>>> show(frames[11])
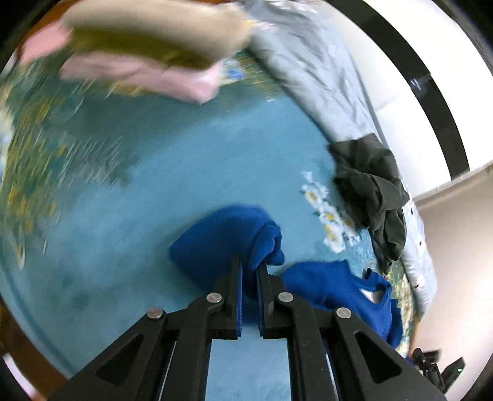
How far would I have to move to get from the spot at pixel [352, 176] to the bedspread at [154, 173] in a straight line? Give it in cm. I get 41.6 cm.
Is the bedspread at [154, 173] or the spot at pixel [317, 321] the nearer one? Pretty sure it's the spot at pixel [317, 321].
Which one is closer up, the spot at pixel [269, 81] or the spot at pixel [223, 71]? The spot at pixel [223, 71] is closer to the camera.
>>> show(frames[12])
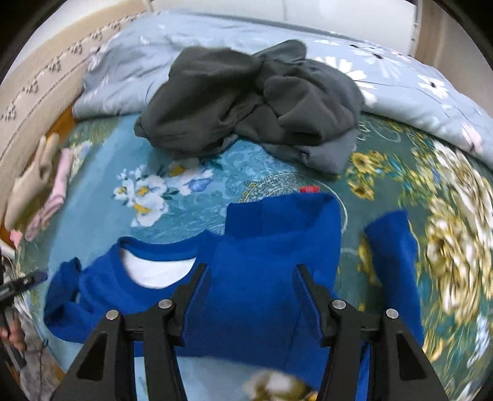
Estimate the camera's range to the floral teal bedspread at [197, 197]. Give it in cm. Around 27.8 cm.
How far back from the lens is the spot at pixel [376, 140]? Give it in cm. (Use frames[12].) That's 27.9 cm.
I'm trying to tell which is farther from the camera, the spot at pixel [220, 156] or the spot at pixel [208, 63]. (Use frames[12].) The spot at pixel [220, 156] is farther.
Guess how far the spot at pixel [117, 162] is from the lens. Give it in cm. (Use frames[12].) I'd say 36.2 cm.
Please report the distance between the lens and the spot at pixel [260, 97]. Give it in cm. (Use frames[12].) About 30.1 cm from the camera.
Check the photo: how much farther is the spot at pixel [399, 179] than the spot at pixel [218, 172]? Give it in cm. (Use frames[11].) Depth difference is 8.9 cm.
